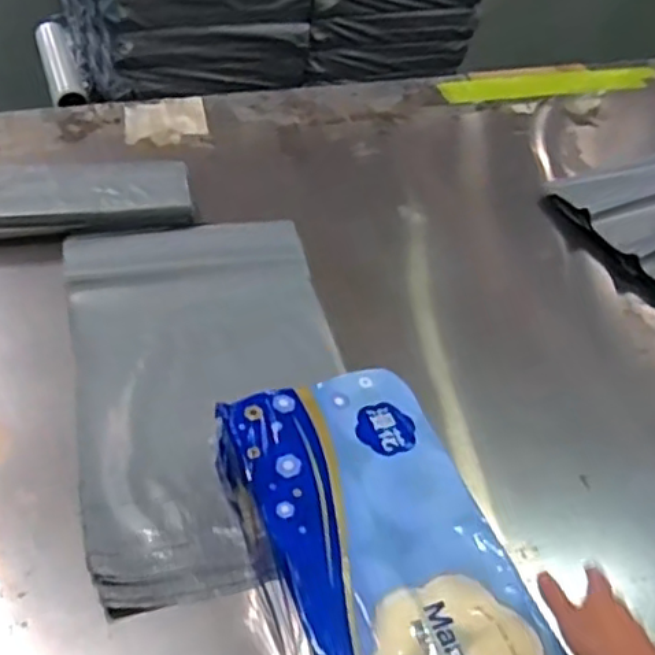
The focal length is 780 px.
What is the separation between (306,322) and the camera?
1058 mm

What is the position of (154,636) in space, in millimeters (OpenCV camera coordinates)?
(-165, 293, 732)

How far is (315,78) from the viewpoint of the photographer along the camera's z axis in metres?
2.657

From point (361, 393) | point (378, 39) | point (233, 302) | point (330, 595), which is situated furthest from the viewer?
point (378, 39)

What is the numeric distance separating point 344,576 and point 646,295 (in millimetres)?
757

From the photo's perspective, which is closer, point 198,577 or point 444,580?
point 444,580

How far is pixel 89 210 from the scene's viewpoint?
109.8 cm

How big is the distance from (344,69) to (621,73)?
1.197 m

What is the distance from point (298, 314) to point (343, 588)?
18.02 inches

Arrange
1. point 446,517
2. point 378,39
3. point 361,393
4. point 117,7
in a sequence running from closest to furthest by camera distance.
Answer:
point 446,517 < point 361,393 < point 117,7 < point 378,39

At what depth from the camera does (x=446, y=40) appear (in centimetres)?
271.7

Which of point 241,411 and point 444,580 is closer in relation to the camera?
point 444,580

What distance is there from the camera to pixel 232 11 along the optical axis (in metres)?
2.358

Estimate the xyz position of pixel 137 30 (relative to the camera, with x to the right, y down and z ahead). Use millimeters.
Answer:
(-562, -877, 2270)

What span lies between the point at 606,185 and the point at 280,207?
0.710 meters

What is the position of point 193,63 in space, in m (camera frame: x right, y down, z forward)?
(-0.420, -0.829, 2.422)

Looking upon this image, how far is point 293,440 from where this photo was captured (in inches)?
30.94

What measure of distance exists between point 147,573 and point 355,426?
0.257m

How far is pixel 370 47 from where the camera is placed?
8.743 ft

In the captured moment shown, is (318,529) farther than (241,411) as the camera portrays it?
No

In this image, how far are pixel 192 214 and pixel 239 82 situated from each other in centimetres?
152.8

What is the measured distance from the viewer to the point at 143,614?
0.744 metres

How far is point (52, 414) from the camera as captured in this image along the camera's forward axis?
89.3 cm
